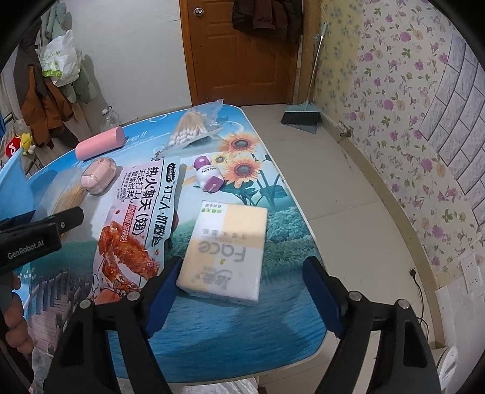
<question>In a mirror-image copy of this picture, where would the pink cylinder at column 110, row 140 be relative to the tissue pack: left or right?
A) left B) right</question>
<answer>B</answer>
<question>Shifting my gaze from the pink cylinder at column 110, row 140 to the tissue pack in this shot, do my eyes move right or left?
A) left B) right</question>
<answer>B</answer>
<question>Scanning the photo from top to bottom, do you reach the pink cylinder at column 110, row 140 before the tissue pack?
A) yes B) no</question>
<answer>A</answer>
